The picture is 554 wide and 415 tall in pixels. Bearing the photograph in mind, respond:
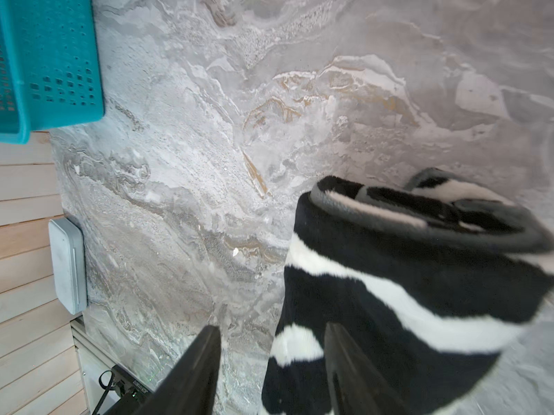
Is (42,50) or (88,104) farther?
(88,104)

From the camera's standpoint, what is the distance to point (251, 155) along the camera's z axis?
249mm

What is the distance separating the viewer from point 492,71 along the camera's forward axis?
0.146 m

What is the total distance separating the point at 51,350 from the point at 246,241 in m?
0.680

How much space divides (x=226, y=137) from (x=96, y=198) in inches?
13.35

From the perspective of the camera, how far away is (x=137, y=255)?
40.6cm

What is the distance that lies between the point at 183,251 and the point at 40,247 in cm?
43.9

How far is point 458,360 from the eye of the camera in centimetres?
11.7

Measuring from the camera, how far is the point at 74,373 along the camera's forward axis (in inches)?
25.76

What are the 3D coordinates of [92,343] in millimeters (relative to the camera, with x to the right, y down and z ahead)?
(-465, 321, 594)

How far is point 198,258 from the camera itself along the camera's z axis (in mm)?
325

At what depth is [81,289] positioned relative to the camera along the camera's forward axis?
0.530m

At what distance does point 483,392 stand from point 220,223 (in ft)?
0.934

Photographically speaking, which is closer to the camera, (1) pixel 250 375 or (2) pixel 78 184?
(1) pixel 250 375

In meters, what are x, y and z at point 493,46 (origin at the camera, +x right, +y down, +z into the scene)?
(0.136, -0.094, 0.144)

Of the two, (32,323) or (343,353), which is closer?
(343,353)

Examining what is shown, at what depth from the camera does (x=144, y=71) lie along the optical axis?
1.000ft
